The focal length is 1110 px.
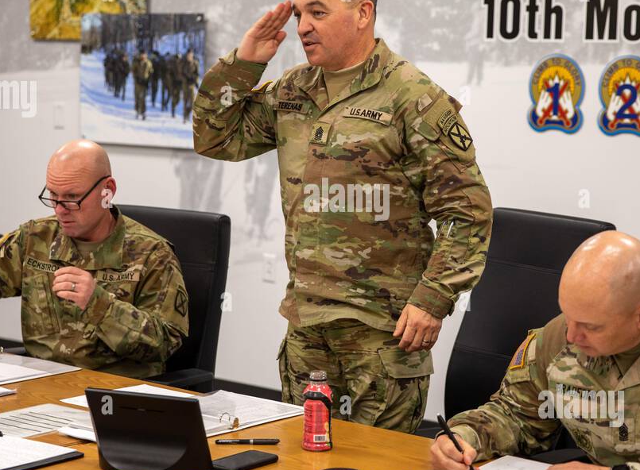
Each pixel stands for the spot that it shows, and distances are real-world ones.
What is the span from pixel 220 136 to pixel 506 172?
1635 millimetres

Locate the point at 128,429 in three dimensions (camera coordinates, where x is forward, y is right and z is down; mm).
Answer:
(2105, -363, 368)

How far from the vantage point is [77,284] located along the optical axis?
2738 mm

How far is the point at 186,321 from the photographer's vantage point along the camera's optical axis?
10.1 ft

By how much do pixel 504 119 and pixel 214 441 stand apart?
235cm

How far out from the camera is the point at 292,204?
288cm

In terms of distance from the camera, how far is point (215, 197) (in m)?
5.15

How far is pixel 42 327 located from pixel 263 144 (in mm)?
831

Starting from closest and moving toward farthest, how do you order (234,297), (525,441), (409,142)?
1. (525,441)
2. (409,142)
3. (234,297)

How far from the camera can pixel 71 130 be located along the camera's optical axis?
559 cm

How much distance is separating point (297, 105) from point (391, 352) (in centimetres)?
69

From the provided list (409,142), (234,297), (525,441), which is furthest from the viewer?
(234,297)

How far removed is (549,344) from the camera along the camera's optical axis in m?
2.17

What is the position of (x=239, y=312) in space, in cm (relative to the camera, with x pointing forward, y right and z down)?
(509, -37, 36)

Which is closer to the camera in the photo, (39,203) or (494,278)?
(494,278)

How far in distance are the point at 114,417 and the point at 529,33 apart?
261 centimetres

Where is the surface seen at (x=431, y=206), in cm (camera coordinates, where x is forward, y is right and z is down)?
(273, 28, -7)

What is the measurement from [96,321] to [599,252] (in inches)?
56.5

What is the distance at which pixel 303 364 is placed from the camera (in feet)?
9.27

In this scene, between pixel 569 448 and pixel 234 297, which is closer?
pixel 569 448

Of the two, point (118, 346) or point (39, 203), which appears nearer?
point (118, 346)

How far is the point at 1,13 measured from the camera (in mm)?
5868

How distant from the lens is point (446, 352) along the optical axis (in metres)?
4.52
